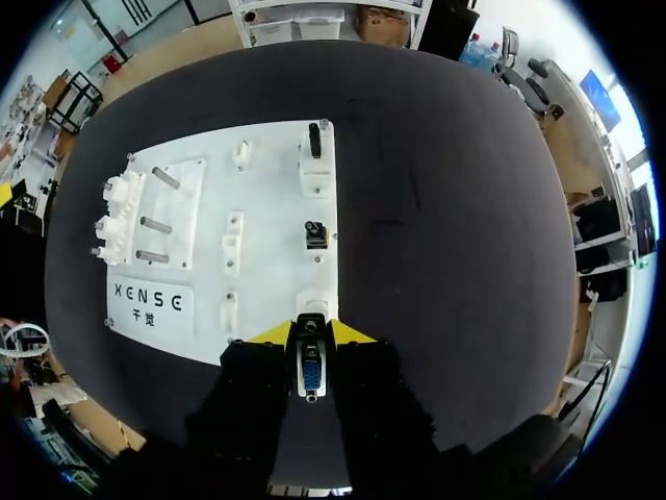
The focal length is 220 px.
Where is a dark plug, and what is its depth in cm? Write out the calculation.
Pixel: (315, 234)
Edge pixels: (316, 222), (316, 249)
Size in the image = 249 - 222 = 27 px
Physical size ≈ 2.1 cm
Distance = focal length × physical size / size in the image = 220 × 2.1 / 27 = 17.1 cm
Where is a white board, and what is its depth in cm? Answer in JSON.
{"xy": [197, 224], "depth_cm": 19.6}
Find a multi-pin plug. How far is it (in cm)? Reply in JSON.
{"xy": [309, 371], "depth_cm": 10.6}
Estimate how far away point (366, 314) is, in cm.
18.6
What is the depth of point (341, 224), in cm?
20.1
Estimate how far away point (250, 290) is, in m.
0.185
